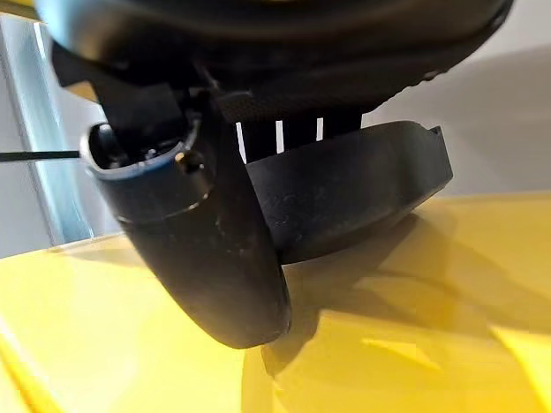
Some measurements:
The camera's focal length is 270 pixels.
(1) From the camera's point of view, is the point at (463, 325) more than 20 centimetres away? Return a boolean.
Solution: false
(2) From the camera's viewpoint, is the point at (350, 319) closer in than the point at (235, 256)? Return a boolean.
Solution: false
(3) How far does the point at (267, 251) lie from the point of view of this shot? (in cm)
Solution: 7.4 centimetres or so.
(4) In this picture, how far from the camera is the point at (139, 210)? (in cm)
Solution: Close to 5.7 centimetres.
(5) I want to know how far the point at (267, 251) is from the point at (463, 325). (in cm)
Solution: Just about 9.7 centimetres.
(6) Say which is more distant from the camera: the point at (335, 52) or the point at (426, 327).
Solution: My answer is the point at (426, 327).
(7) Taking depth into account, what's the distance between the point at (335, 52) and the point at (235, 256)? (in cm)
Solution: The distance is about 5.1 centimetres.
